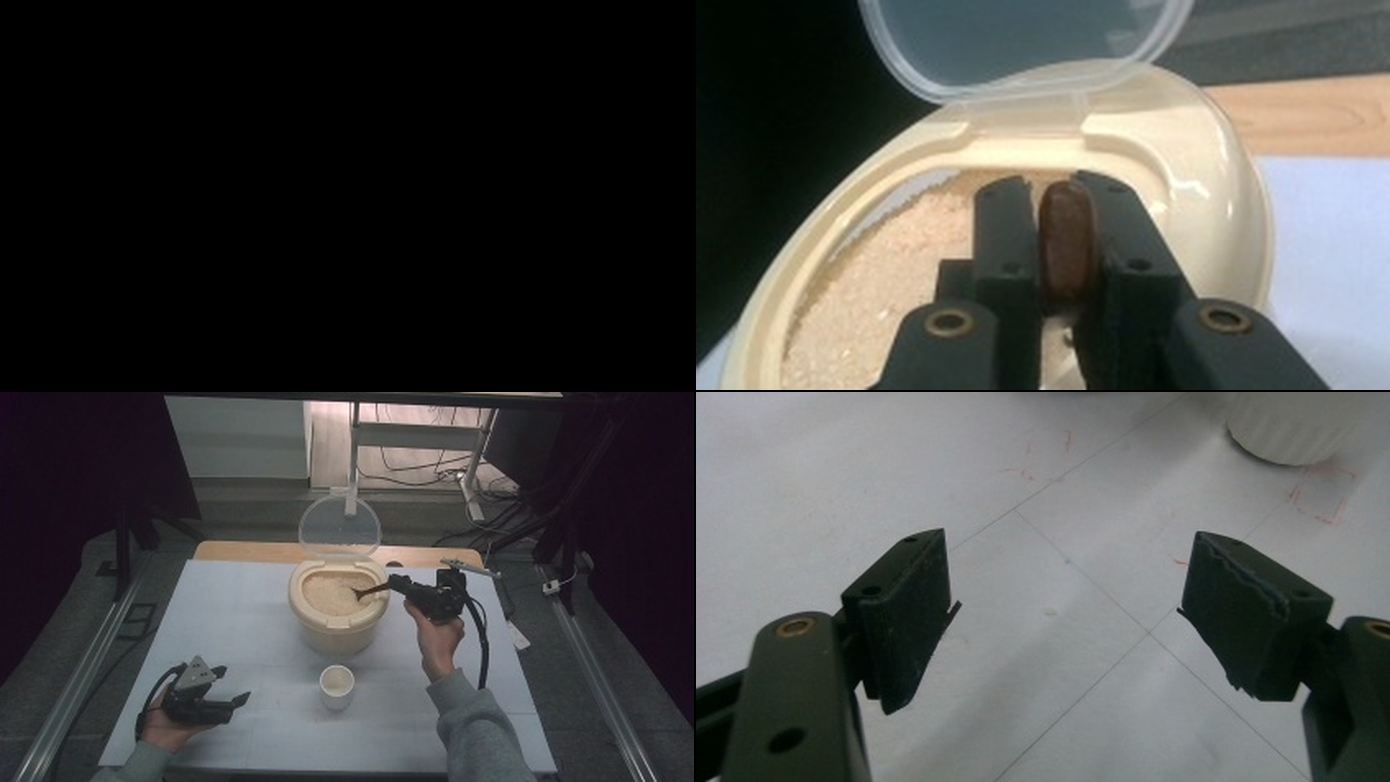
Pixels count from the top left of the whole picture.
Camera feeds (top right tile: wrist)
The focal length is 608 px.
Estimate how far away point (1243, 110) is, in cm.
44.3
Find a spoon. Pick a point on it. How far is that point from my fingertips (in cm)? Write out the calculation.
Where the fingertips would meet: pixel (1043, 226), depth ≈ 11.2 cm
Spoon: pixel (1068, 238), depth ≈ 8.9 cm
Ahead = object depth − fingertip depth = 8.9 − 11.2 = -2.3 cm
Right of the fingertips ≈ 0.2 cm
Down from the fingertips ≈ 0.0 cm
Distance = √(ahead² + right² + down²) = √((-2.3)² + 0.2² + 0.0²) = 2.3 cm
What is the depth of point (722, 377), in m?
0.215
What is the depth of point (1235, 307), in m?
0.074
